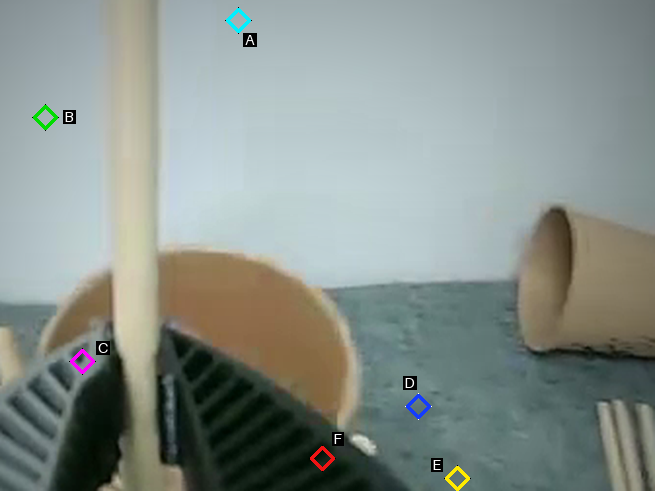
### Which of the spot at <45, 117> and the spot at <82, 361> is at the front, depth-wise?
spot at <82, 361>

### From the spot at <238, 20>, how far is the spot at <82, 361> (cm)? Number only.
30.1

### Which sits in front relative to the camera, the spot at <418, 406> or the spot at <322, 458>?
spot at <322, 458>

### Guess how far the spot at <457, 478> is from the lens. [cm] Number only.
37.1

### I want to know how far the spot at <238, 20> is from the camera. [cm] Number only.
39.1

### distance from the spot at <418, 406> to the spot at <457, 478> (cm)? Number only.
3.4

